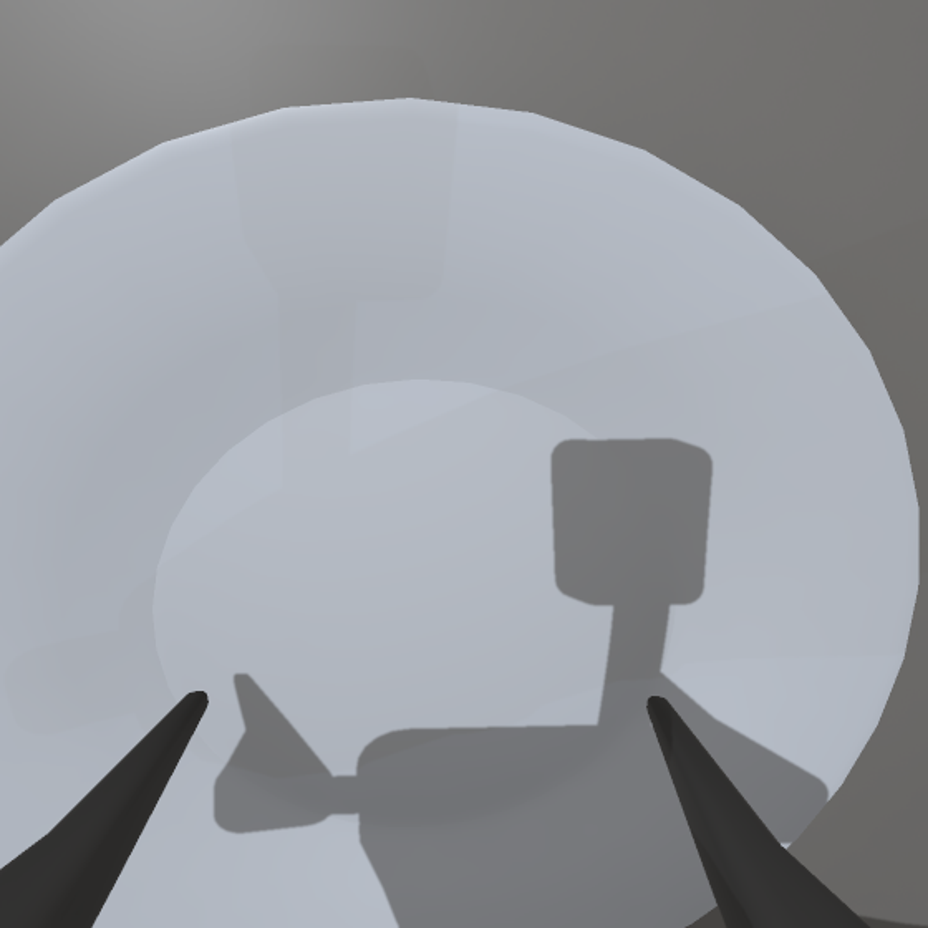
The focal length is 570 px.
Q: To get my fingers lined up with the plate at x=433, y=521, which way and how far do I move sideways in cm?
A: Estimate: 0.1cm to the right.
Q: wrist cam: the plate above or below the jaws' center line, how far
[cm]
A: Estimate: 3.8cm up.
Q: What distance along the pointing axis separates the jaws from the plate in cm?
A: 2.1cm more.
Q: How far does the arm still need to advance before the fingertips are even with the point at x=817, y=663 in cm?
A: Still 1.6cm.
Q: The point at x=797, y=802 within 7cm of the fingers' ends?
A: Nope
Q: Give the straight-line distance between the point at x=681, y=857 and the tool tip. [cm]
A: Something like 10.3cm.
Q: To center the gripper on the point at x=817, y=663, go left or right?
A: Right, that's it.
